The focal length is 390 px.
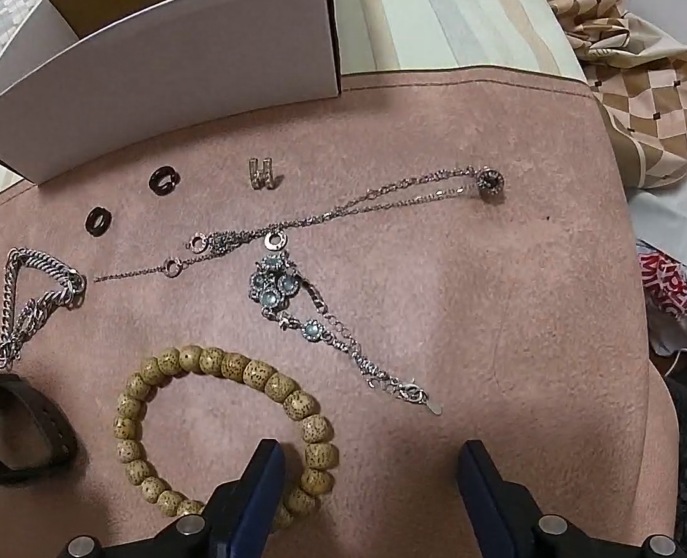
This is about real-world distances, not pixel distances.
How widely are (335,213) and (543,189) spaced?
85mm

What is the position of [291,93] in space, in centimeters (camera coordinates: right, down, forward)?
(-2.4, -8.4, 16.0)

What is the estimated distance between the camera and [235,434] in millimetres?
124

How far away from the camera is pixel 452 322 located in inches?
5.11

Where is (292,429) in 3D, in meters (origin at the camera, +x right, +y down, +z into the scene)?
(-0.017, 0.049, 0.123)

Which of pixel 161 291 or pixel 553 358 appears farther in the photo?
pixel 161 291

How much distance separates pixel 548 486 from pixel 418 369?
0.210ft

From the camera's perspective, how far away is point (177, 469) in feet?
0.40

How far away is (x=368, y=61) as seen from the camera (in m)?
0.17

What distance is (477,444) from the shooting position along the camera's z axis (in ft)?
0.34

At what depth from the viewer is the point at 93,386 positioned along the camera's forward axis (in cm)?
13.4

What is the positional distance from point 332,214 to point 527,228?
75 millimetres

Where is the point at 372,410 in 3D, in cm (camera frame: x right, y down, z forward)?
(0.9, 4.3, 12.3)

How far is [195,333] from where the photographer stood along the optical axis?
136mm

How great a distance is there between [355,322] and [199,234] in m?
0.07

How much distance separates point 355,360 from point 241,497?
6.1 cm

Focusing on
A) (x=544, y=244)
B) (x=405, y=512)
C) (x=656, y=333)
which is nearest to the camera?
(x=405, y=512)

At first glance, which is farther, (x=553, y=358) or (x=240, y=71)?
(x=240, y=71)

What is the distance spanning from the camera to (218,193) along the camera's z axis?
154mm

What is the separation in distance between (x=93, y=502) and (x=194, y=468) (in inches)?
2.24

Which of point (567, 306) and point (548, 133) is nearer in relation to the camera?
point (567, 306)

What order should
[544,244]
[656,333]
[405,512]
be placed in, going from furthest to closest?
[656,333] > [544,244] > [405,512]

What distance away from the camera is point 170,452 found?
0.404 feet
